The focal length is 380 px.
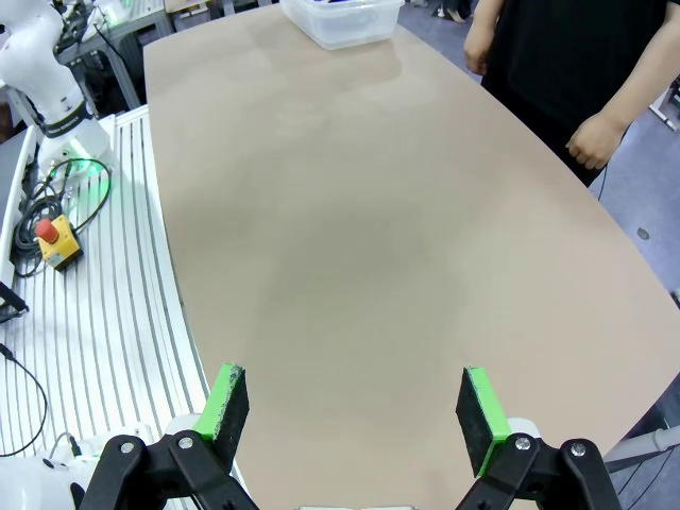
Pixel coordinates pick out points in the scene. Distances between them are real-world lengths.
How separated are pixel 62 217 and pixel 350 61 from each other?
660mm

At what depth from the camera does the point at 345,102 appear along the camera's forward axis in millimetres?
621

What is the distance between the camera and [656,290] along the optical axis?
0.421 meters

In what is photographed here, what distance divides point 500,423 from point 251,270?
390mm

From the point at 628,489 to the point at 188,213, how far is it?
1.638m

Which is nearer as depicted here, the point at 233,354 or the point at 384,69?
the point at 233,354

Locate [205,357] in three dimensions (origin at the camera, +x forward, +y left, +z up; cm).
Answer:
(39.8, 14.8, -10.4)

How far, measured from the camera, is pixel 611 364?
0.374m

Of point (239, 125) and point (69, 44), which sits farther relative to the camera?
point (69, 44)

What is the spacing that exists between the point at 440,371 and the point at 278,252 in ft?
0.770

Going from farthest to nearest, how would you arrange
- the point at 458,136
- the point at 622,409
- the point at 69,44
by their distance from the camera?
1. the point at 69,44
2. the point at 458,136
3. the point at 622,409

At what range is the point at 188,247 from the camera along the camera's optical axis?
1.561 feet

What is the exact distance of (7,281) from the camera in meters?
0.588

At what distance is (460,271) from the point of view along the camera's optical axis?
446mm

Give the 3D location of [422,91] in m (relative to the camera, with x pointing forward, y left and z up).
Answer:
(0.637, -0.147, 0.307)

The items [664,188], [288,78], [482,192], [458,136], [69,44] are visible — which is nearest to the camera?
[482,192]

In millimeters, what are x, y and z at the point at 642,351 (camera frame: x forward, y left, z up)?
(378, -389, -114)

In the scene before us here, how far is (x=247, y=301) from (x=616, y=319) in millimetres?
466

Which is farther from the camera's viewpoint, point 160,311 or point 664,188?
point 664,188

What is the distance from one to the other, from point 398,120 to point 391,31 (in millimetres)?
299

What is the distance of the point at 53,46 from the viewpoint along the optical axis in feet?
1.757

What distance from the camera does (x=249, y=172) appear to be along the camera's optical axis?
0.539 meters

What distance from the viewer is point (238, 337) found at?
0.410 metres
